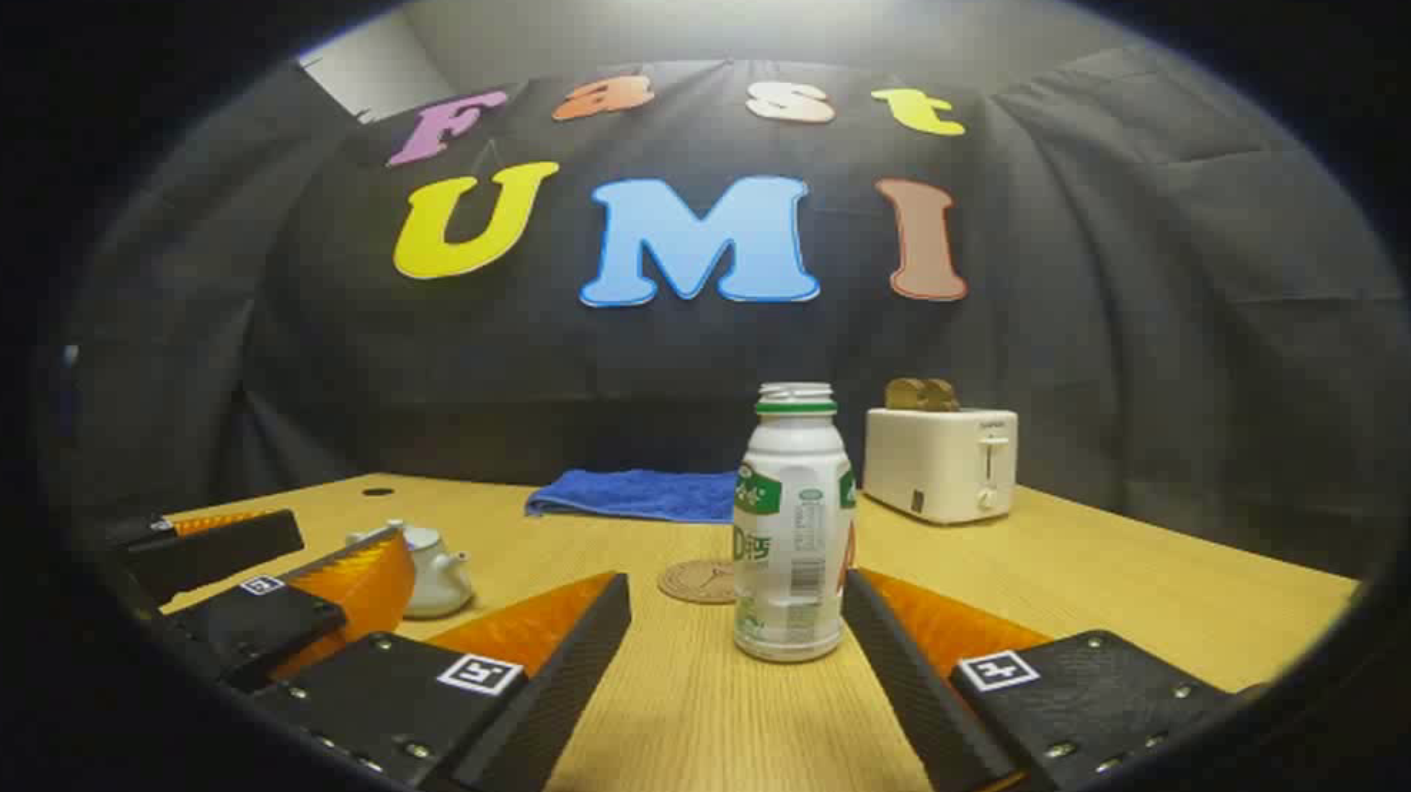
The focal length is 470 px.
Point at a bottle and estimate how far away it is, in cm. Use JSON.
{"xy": [794, 493], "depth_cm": 20.0}
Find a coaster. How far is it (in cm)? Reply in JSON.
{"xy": [699, 582], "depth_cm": 34.2}
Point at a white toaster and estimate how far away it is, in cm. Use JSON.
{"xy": [940, 454], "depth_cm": 45.0}
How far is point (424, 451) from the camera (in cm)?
71.5
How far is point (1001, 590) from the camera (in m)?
0.29
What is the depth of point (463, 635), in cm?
9.5
